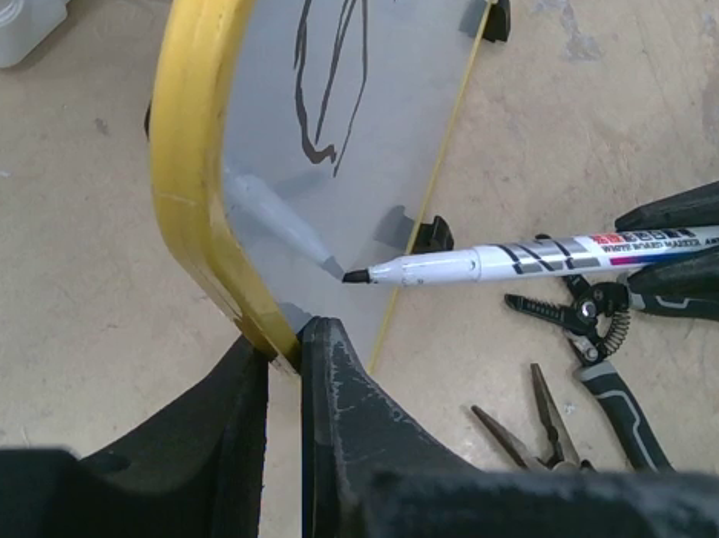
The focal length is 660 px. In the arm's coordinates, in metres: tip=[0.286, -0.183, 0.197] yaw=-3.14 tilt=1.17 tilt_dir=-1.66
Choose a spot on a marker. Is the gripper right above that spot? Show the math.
Marker: pixel (600, 253)
Spot straight below the gripper: (234, 389)
Error right in the picture: about 0.083 m
Error up in the picture: about 0.024 m
Picture right, in the arm's axes = (cos(yaw), sin(yaw)) = (cos(-3.14), sin(-3.14)) = (-1.000, -0.002)
Picture up, in the arm's axes = (-sin(yaw), cos(yaw)) = (0.002, -1.000)
Move = error right * picture right + error up * picture up = 0.083 * (-1.000, -0.002) + 0.024 * (0.002, -1.000) = (-0.083, -0.024) m
Target = tip + move = (0.286, -0.183) + (-0.083, -0.024) = (0.203, -0.207) m
Distance to move = sqrt((-0.083)^2 + (-0.024)^2) = 0.086 m
Lined up (within 0.02 m)? 0.086 >= 0.02, so no
